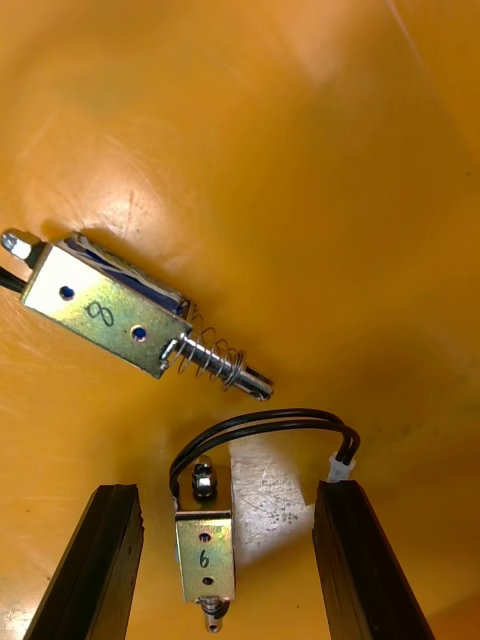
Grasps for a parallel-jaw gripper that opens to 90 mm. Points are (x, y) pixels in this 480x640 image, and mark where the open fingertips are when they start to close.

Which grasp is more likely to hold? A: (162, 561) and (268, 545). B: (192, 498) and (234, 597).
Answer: A

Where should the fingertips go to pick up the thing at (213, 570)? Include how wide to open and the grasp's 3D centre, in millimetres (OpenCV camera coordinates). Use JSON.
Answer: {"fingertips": [[148, 559], [282, 541]], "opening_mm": 38, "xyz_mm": [-4, 66, 108]}

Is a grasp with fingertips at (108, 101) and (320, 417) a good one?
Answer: No

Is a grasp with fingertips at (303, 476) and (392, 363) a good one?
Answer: No

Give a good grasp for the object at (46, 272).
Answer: [[131, 385], [212, 252]]

